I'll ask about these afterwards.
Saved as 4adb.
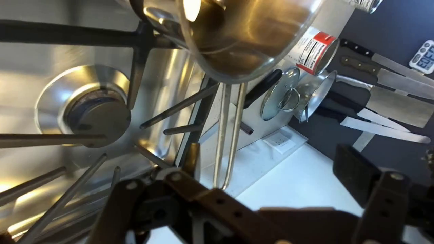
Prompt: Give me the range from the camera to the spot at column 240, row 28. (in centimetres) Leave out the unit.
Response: 23.3

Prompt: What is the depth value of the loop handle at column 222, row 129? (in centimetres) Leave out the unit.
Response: 21.8

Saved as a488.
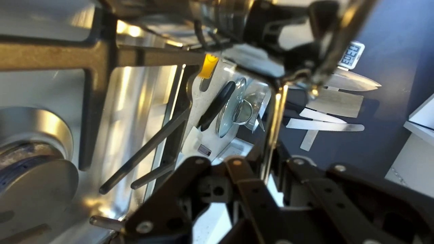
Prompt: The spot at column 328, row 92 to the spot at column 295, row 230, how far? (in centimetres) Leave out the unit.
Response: 83.0

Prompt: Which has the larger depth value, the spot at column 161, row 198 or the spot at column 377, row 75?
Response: spot at column 377, row 75

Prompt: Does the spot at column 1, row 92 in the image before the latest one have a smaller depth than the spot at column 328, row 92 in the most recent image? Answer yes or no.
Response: Yes.

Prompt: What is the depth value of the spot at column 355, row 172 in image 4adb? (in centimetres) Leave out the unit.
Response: 13.5

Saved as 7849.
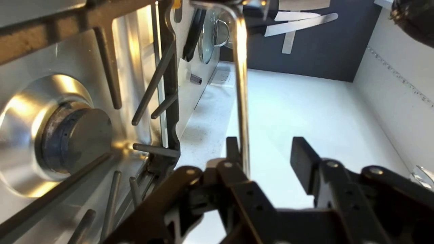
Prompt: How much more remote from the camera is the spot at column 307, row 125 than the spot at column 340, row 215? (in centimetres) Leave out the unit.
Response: 62.0

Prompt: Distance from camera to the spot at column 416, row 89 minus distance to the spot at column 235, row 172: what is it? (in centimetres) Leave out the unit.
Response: 49.2

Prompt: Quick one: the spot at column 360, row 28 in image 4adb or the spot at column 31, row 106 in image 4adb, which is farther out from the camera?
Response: spot at column 360, row 28 in image 4adb

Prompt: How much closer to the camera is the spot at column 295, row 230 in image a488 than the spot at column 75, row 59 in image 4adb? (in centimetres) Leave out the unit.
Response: 17.9

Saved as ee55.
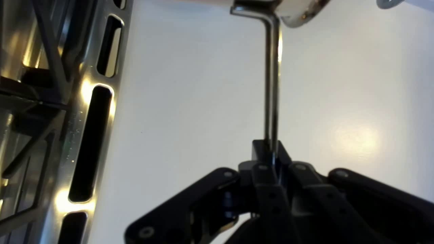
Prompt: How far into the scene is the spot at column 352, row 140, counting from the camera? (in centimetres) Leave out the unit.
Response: 40.4

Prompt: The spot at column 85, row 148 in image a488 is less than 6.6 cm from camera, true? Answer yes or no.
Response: No.

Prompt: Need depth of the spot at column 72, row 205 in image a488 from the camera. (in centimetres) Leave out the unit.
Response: 25.3

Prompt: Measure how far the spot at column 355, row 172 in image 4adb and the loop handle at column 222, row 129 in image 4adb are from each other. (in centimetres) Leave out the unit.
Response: 11.1

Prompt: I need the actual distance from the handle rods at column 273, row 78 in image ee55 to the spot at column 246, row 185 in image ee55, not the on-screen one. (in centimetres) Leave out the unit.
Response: 6.3

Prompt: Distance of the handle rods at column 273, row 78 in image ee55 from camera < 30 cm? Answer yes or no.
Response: Yes.

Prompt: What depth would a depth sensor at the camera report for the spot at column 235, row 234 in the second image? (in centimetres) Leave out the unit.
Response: 8.4

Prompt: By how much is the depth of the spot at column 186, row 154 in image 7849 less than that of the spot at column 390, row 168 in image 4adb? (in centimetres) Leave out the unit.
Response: 26.4

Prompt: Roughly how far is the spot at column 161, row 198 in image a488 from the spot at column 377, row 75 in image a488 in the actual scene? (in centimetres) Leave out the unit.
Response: 86.0

